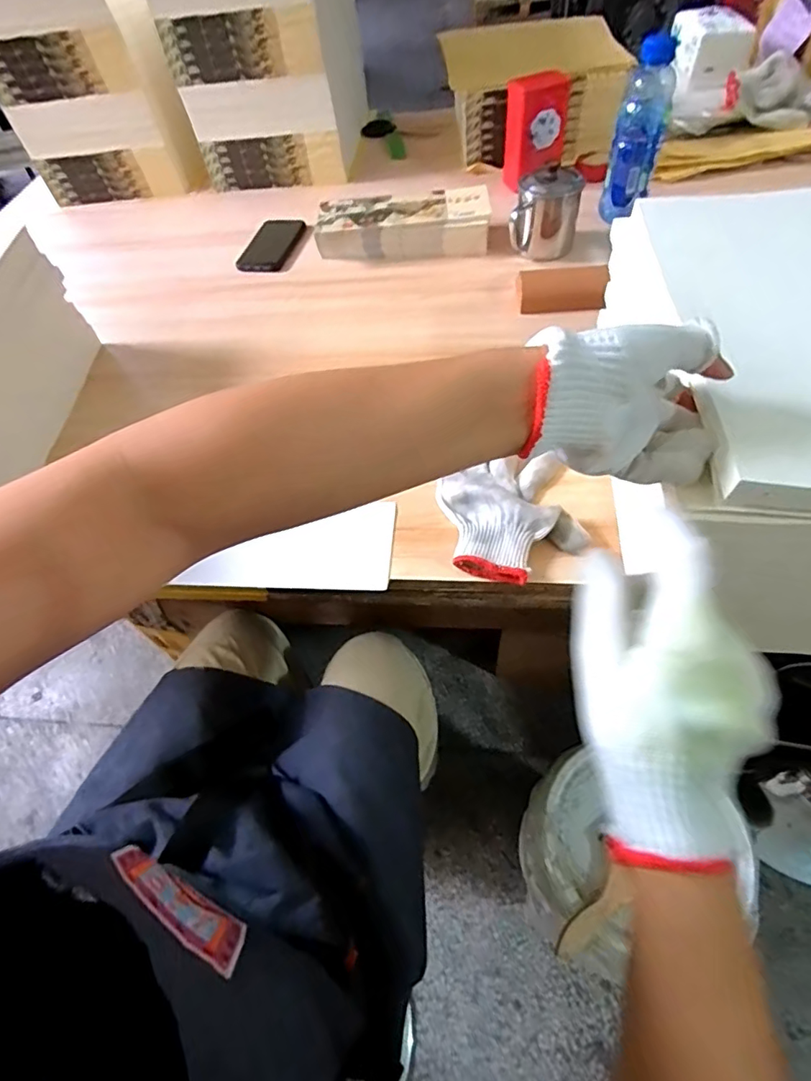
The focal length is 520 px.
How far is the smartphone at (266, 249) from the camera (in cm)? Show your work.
Edges: (236, 268), (304, 221)
Actual span across the view ~ 13.8 cm
Apparent span = sqrt((304 - 236)**2 + (268 - 221)**2) = 83 px
Depth = focal length * actual span / apparent span = 520 * 13.8 / 83 = 86.5 cm
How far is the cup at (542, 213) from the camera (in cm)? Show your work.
Edges: (549, 166), (549, 262)
Actual span across the view ~ 13.8 cm
Apparent span = 262 - 166 = 96 px
Depth = focal length * actual span / apparent span = 520 * 13.8 / 96 = 74.8 cm
